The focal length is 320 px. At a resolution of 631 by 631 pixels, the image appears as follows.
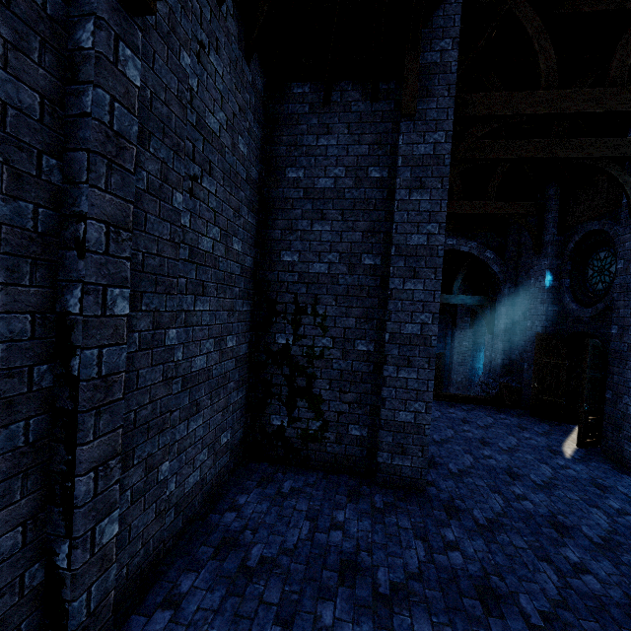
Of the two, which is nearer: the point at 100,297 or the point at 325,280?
the point at 100,297

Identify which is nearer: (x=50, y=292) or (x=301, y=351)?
(x=50, y=292)

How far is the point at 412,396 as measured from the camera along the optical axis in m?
5.30

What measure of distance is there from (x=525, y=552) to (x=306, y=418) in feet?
11.8

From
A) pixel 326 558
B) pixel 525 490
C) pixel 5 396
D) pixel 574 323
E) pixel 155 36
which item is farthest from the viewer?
pixel 574 323

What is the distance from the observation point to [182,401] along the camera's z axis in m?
3.81

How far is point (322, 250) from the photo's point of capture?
19.0 ft

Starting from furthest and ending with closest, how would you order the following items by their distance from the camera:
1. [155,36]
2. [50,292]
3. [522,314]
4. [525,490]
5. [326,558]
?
[522,314]
[525,490]
[326,558]
[155,36]
[50,292]

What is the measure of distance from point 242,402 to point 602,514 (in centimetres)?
616

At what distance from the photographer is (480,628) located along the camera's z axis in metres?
3.05

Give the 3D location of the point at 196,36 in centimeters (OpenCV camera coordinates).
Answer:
(-135, -317, 359)

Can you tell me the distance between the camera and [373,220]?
5648 mm

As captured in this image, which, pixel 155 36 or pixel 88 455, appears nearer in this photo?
pixel 88 455

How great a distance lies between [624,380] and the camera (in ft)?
22.5

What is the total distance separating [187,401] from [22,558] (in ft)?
6.10

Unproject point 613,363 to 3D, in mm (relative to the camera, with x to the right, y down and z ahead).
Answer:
(6783, 1088, 7176)

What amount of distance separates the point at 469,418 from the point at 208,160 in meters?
9.47

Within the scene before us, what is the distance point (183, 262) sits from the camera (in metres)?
3.64

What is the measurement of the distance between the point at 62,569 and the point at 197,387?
2.02 m

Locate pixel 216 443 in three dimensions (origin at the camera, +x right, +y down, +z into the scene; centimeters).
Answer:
(-150, 194, 479)

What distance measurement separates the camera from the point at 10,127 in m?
2.02

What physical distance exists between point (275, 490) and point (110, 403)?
11.2 ft

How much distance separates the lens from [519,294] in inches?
493
